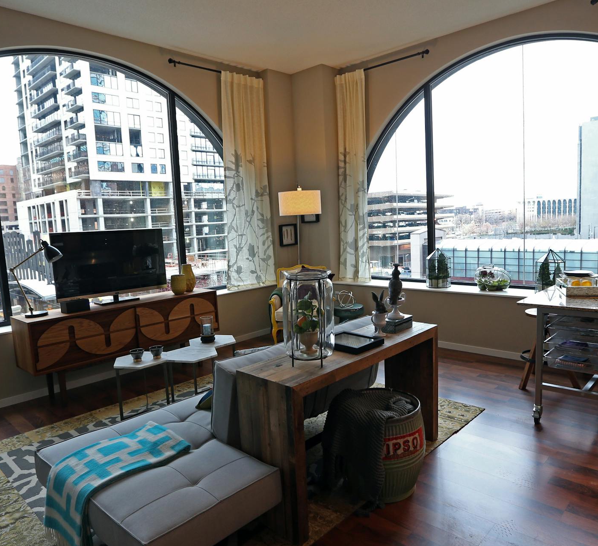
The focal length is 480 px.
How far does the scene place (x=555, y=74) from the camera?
4350mm

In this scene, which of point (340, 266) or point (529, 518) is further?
point (340, 266)

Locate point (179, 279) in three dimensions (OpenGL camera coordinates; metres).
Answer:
(-1.16, -0.07, -4.62)

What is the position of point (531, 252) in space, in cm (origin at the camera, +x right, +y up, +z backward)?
(221, 19, -456)

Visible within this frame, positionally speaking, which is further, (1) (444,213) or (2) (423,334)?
(1) (444,213)

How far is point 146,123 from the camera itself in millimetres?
4874

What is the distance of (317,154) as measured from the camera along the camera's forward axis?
5656mm

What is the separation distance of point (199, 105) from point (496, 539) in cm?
469

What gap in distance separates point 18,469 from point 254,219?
3472 millimetres

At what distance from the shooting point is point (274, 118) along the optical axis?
5.67m

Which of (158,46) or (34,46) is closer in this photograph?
(34,46)

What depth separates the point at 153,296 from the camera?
4.53 m

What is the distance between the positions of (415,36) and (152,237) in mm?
3267

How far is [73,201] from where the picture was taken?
14.3ft

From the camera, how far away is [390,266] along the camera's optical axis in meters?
5.64

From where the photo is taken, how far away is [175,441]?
2180 mm

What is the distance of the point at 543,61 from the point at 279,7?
2.46 meters

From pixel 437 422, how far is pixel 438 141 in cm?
327

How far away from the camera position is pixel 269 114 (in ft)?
18.4

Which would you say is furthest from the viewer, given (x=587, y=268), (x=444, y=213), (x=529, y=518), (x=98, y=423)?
(x=444, y=213)

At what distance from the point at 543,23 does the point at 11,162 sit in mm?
4758

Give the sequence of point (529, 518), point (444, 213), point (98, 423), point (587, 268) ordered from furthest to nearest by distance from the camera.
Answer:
point (444, 213) → point (587, 268) → point (98, 423) → point (529, 518)

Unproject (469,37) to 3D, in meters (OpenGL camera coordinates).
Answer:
(1.66, 2.30, -4.66)
